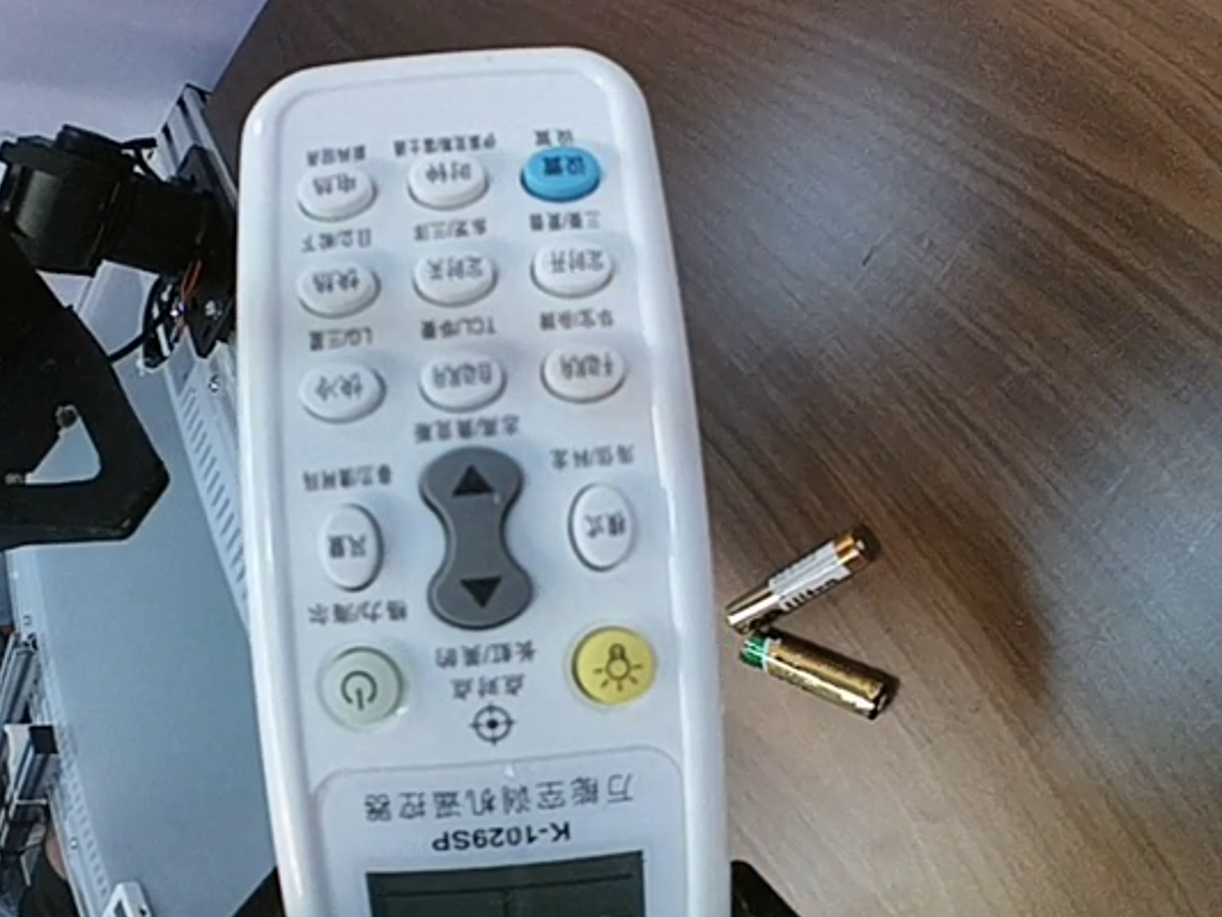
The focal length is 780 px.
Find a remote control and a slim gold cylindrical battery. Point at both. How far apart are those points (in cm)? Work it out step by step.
Remote control: pixel (478, 541), depth ~ 7.6 cm
Slim gold cylindrical battery: pixel (791, 658), depth ~ 20.1 cm
Difference across the image ~ 9.1 cm
Depth difference = 20.1 - 7.6 = 12.5 cm
Straight-line distance = sqrt(difference across the image**2 + depth difference**2) = sqrt(9.1**2 + 12.5**2) = 15.5 cm
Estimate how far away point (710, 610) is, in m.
0.078
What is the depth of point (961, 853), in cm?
16.5
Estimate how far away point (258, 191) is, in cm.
8.0
